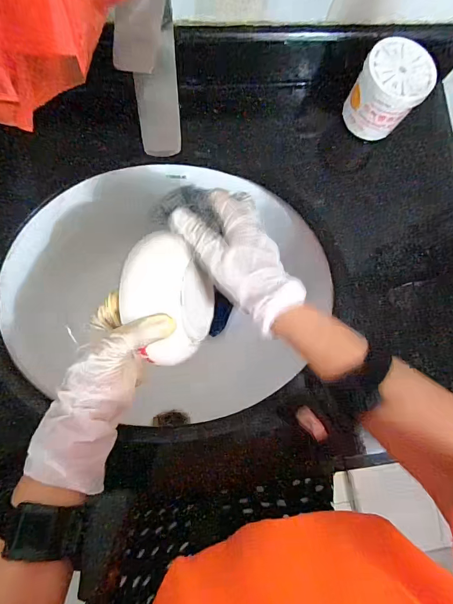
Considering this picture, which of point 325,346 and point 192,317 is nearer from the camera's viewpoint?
point 325,346

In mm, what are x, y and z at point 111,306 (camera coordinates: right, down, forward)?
(-101, 4, 310)

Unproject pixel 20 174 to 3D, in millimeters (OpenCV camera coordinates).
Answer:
(-274, -169, 474)

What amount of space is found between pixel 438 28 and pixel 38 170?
0.532 m

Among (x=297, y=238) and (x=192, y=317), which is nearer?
(x=192, y=317)

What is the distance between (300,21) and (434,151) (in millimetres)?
239

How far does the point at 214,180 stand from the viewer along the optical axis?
1.584ft

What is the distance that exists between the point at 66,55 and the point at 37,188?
32.8cm

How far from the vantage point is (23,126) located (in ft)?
0.774

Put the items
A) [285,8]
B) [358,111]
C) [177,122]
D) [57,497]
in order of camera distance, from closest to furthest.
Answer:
[57,497], [177,122], [285,8], [358,111]

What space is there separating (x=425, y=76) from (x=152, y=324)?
0.399 metres

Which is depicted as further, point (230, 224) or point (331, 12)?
point (331, 12)

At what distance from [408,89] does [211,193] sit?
256mm

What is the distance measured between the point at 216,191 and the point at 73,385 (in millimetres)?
213

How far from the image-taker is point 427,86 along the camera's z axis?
397mm

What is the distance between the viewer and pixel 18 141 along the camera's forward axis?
1.525 feet

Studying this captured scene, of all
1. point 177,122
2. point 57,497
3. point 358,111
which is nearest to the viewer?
point 57,497

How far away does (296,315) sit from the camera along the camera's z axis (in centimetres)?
29.8

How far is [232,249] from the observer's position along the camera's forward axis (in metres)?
0.306

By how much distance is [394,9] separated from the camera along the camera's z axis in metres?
0.399

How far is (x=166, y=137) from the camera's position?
30.9 cm

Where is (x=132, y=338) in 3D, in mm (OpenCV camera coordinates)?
(-75, 30, 282)

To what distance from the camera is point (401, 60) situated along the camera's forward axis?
39.6 cm
